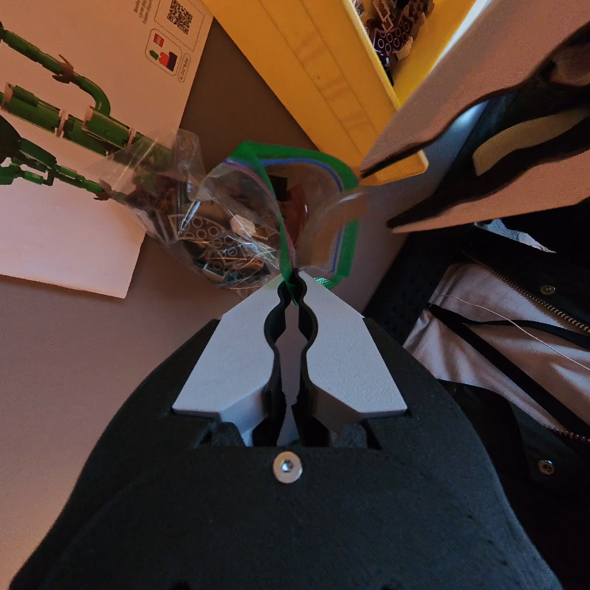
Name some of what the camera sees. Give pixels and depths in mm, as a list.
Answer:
- zip bag (249, 223): 138 mm

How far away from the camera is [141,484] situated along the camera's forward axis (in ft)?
0.157

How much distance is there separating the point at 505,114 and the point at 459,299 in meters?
0.245

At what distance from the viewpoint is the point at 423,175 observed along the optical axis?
1.019ft

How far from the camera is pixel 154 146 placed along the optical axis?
0.161 meters

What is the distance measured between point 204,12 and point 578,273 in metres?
0.435

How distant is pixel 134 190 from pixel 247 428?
6.37 inches

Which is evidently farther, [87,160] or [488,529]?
[87,160]

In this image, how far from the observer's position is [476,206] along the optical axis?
0.317 feet

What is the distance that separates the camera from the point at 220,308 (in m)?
0.218

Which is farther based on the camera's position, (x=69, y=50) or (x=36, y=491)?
(x=36, y=491)

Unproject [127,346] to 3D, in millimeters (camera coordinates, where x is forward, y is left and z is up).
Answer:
(188, 127, -39)

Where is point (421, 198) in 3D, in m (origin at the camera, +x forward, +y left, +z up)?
(0.319, -0.163, 0.125)

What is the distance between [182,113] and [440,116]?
16.0cm

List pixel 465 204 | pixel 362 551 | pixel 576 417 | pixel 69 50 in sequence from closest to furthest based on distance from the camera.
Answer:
pixel 362 551 → pixel 465 204 → pixel 69 50 → pixel 576 417

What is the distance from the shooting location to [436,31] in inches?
8.56

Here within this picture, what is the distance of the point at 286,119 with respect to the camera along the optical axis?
201 mm

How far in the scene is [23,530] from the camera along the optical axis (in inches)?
7.31
